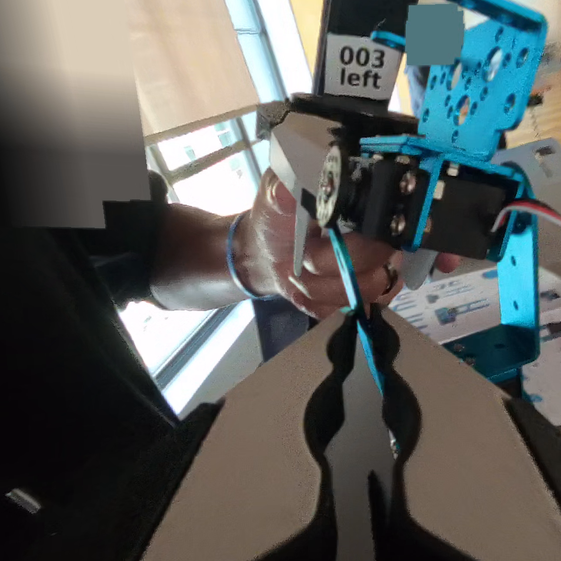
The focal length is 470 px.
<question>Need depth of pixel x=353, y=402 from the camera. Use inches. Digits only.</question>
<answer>21.8</answer>
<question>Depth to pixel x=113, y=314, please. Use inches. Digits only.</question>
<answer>14.0</answer>
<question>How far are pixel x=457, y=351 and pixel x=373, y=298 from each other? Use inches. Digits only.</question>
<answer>3.8</answer>
